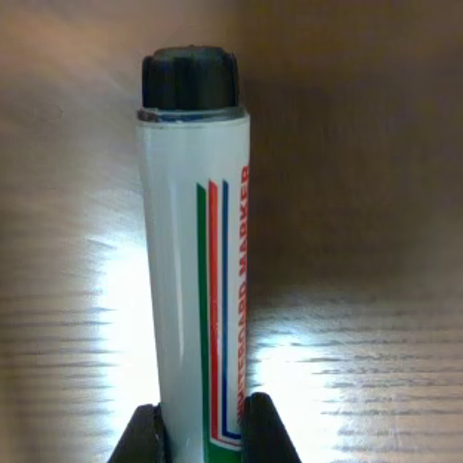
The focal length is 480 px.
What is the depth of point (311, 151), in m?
0.103
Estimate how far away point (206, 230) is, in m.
0.066
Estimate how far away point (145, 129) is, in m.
0.064
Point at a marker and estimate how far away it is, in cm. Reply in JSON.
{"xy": [194, 117], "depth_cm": 6.2}
